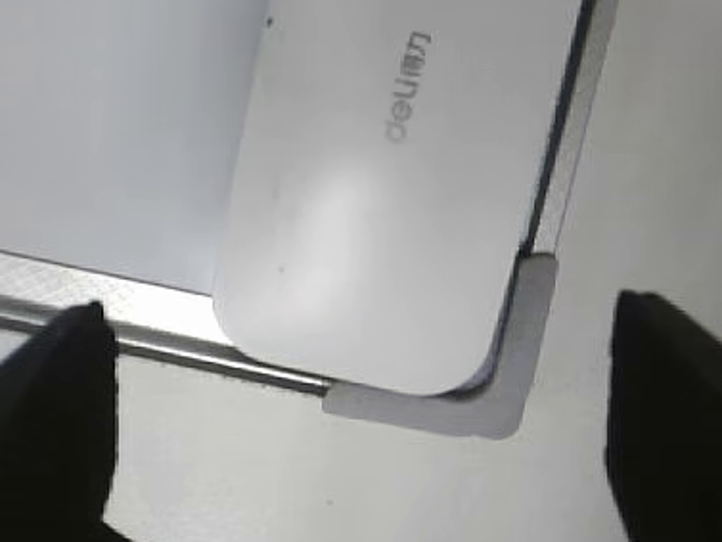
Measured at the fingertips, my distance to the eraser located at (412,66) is 93 mm.
